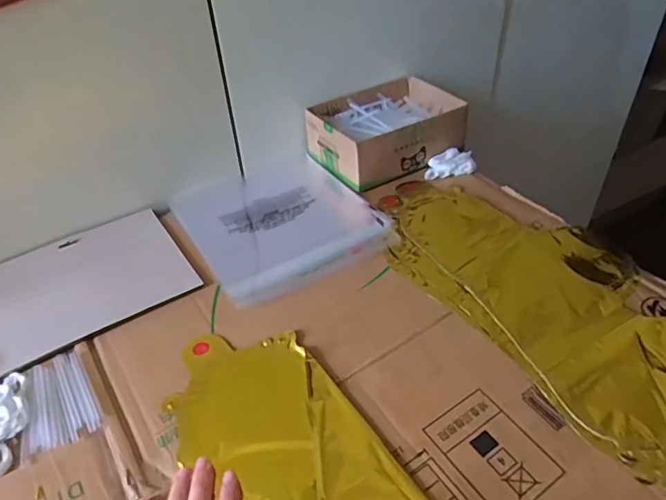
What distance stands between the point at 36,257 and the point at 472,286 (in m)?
0.482

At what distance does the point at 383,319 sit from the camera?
518 millimetres

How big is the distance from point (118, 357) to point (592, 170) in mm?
1147

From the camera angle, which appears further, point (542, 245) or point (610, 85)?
point (610, 85)

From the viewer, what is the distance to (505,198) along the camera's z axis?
650 mm

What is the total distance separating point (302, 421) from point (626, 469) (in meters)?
0.253

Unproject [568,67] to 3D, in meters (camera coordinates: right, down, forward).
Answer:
(0.526, -0.407, 1.160)

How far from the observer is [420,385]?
0.457m

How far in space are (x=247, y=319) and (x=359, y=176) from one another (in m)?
0.241

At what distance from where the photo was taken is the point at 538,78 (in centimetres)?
120.8

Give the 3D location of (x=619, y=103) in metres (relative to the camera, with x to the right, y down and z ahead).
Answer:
(0.638, -0.325, 1.155)

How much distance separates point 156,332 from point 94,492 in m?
0.154

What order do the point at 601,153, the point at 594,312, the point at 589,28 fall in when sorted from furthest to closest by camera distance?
the point at 601,153
the point at 589,28
the point at 594,312

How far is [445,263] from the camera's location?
568 mm

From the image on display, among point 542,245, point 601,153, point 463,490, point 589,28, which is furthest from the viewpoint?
point 601,153

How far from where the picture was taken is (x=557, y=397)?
43.9cm

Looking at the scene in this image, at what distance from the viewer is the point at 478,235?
0.593 metres

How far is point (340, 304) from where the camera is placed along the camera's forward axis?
1.756 feet

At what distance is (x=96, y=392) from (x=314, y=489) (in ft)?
0.698

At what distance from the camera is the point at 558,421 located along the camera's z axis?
1.400ft

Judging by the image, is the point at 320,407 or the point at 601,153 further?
the point at 601,153

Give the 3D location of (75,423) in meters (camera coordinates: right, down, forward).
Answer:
(-0.212, 0.143, 0.441)

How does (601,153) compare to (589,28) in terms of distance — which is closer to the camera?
(589,28)
